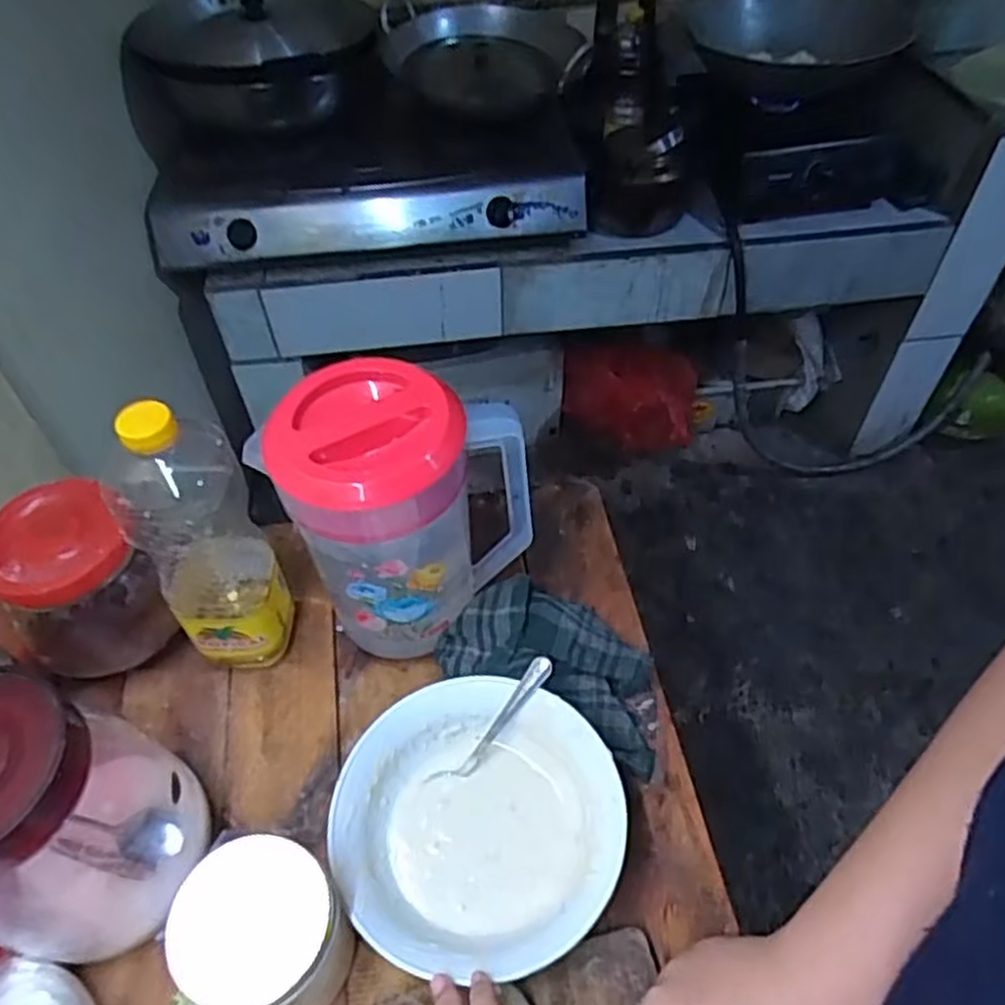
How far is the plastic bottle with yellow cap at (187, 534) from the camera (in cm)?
54.6
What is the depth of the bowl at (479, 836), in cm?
51.3
